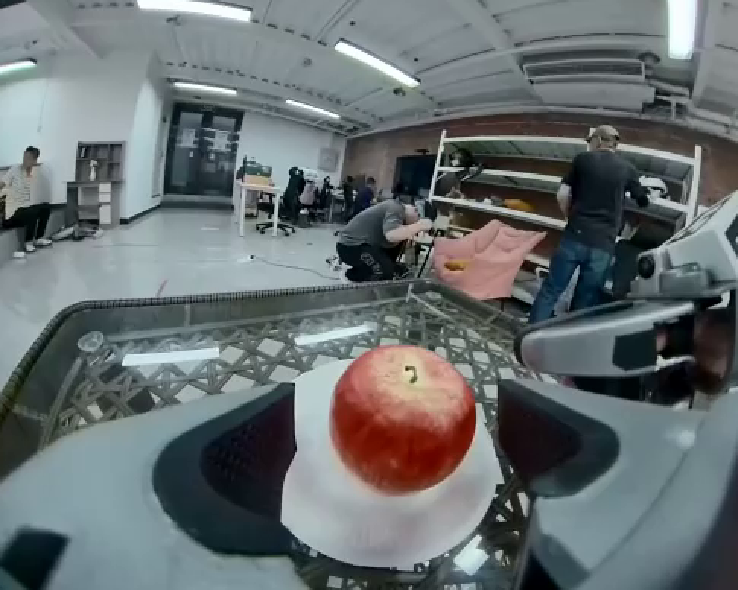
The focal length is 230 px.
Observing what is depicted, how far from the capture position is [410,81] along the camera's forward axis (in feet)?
7.575

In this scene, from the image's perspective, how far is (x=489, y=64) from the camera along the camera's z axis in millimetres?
1831

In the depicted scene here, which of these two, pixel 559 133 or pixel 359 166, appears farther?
pixel 359 166

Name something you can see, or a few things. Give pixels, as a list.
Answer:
- red apple (402, 420)
- small white plate (373, 536)

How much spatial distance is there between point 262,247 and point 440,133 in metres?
3.609

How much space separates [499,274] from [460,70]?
121.30 inches

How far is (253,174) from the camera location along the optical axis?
116.71 inches

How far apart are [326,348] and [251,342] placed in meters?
0.084

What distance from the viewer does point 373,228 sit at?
5.517ft

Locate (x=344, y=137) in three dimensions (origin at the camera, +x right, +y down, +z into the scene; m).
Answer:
(-0.763, -4.210, 5.396)

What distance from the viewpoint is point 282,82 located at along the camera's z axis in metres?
3.522

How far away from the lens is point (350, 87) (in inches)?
135.79

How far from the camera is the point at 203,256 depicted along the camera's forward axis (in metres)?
2.253

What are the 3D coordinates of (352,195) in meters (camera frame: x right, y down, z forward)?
(-0.339, -1.828, 4.010)

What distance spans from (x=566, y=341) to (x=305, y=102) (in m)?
5.674

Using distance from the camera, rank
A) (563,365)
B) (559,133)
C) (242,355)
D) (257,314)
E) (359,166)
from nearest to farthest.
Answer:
(563,365)
(242,355)
(257,314)
(559,133)
(359,166)

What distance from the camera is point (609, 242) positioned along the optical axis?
909 mm

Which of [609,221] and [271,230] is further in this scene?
[271,230]
